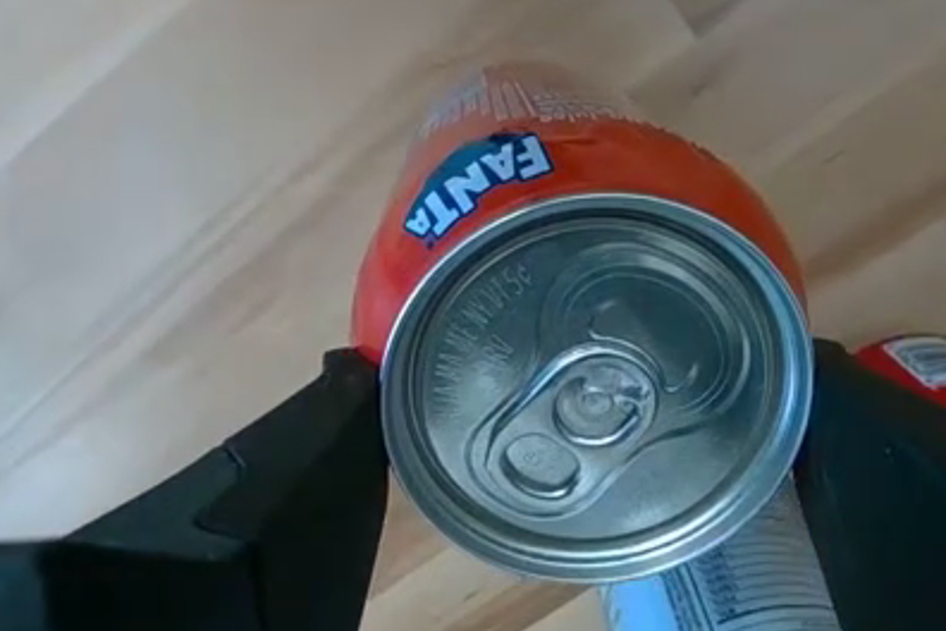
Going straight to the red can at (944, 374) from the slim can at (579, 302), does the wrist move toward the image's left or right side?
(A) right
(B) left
(A)
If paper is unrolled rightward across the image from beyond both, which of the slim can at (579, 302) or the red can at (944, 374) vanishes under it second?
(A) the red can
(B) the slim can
(A)
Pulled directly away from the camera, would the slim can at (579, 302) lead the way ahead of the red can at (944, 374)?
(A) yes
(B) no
(B)
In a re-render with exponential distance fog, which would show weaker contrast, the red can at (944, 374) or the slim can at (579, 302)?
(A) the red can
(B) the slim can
(A)
